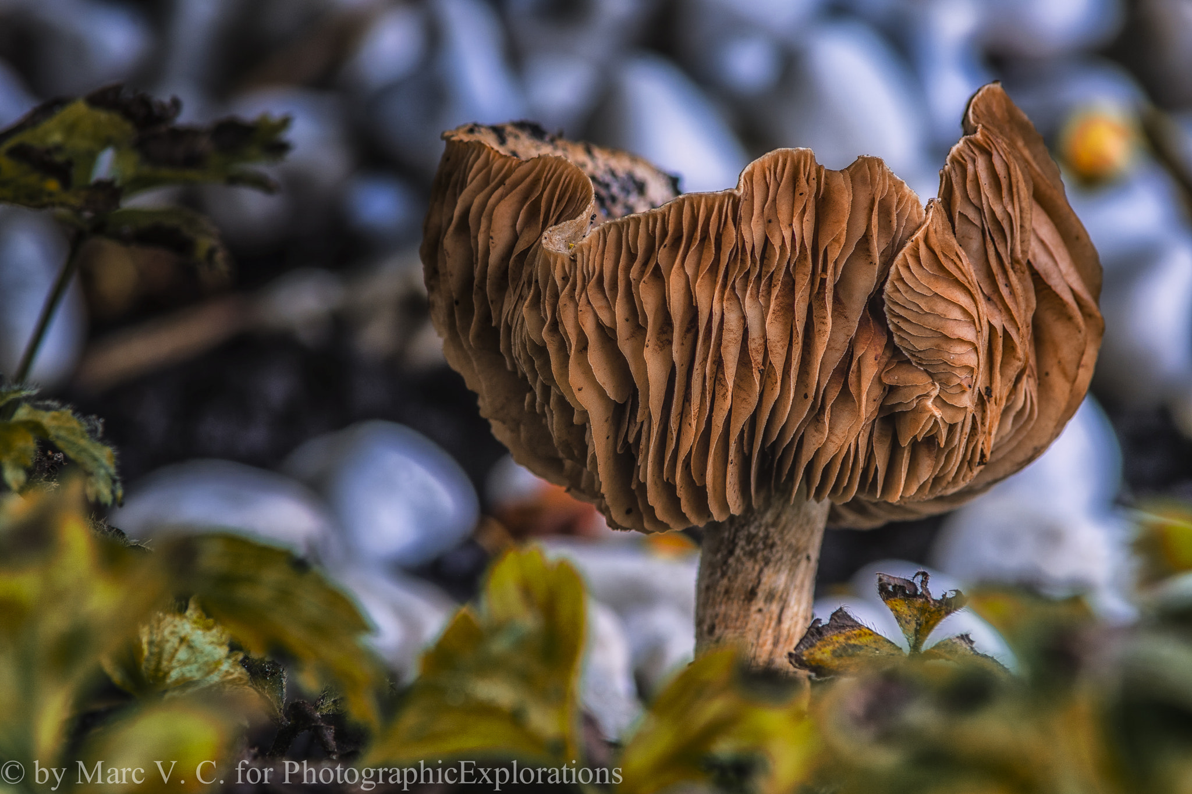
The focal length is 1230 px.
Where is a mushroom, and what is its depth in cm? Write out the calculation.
Position in the image: (765, 341)
Endpoints: (436, 326), (1095, 355)
Apparent size = sqrt((1095 - 436)^2 + (355 - 326)^2) = 660 px
Real size ≈ 6.7 cm
Distance from the camera = focal length * real size / apparent size = 1230 * 6.7 / 660 = 12.5 cm
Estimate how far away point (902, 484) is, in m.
0.130
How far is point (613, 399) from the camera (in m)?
0.128
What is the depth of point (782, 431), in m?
0.130
